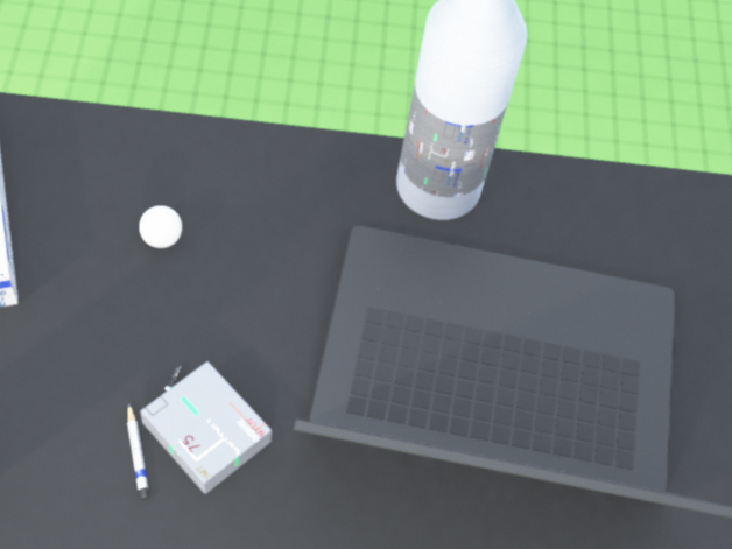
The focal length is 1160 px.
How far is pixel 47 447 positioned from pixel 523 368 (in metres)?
0.43

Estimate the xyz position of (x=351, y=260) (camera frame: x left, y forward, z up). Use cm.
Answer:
(1.4, 112.9, 1.4)

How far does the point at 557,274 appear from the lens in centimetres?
114.1

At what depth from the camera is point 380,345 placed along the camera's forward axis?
3.557 ft

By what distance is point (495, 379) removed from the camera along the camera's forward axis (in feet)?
3.53

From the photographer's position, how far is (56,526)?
0.98 meters

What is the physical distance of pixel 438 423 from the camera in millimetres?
1048

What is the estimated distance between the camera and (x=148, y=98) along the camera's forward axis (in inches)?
88.99

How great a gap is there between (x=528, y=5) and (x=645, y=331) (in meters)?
1.50

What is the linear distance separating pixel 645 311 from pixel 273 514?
410mm

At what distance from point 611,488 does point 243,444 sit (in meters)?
0.33

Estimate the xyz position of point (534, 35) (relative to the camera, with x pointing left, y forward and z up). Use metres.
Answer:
(-0.354, 2.434, 0.502)

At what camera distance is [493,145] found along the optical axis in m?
1.10

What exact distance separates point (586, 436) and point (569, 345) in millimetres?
93

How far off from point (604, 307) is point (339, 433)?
390 mm

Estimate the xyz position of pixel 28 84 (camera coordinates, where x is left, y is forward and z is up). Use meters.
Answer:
(0.651, 2.252, 0.367)

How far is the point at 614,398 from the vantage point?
107.6 cm

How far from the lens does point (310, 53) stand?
7.728 feet
